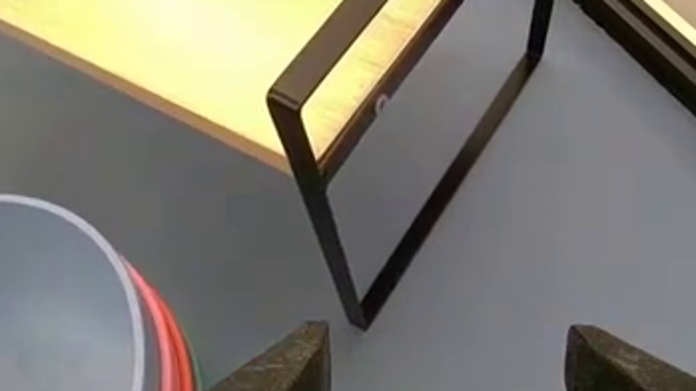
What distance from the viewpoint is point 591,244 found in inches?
13.34

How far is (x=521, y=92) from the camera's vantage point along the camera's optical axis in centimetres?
40.3

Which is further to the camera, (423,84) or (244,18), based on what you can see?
(423,84)

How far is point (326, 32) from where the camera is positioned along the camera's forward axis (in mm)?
183

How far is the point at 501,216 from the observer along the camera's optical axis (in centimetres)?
35.7

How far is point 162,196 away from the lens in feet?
1.310

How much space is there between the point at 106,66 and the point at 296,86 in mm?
94

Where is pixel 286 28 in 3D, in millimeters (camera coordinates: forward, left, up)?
(229, 21, 57)

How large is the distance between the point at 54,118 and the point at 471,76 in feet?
0.912

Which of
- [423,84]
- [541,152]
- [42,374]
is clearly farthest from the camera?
[423,84]

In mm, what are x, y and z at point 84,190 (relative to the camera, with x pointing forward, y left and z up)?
(411, 162, 2)

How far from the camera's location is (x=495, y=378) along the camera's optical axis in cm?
30.8

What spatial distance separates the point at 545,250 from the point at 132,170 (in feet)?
0.837

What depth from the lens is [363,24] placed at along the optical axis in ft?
0.607

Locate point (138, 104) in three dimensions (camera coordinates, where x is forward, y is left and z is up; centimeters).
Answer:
(44.5, 13.8, 5.9)

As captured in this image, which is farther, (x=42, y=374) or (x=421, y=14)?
(x=42, y=374)

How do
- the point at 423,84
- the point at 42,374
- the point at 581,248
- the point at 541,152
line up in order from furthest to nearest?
1. the point at 423,84
2. the point at 541,152
3. the point at 581,248
4. the point at 42,374

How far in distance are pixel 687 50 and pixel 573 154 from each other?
0.095 metres

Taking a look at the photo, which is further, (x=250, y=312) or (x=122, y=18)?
(x=250, y=312)

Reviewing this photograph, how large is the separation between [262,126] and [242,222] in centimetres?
17.8

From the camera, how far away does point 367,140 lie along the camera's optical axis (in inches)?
15.76

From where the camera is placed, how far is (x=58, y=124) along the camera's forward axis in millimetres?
446

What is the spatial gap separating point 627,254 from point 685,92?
0.374ft
